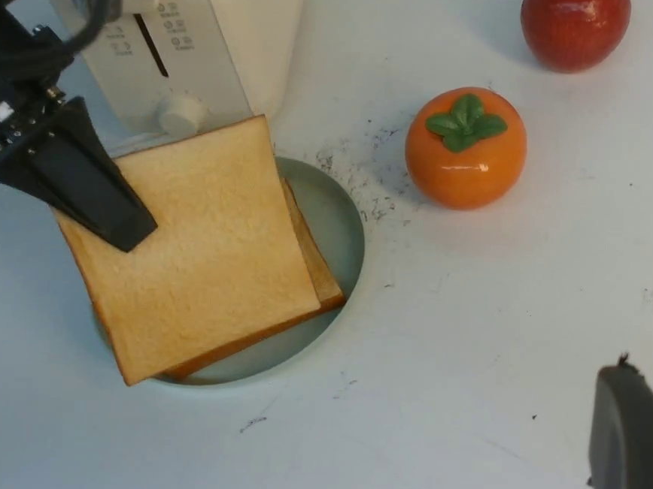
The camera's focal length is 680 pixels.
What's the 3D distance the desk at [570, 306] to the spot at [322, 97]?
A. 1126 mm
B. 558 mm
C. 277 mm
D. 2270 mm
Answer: C
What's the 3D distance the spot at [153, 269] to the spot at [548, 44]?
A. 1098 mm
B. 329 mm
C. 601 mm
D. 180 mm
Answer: B
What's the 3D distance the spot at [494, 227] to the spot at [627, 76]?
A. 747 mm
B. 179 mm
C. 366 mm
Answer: B
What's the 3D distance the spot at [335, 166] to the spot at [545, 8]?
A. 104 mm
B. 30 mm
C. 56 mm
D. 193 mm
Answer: D
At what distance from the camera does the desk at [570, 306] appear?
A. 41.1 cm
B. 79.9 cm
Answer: A
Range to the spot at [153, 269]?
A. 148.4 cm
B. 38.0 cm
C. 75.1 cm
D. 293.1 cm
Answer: B
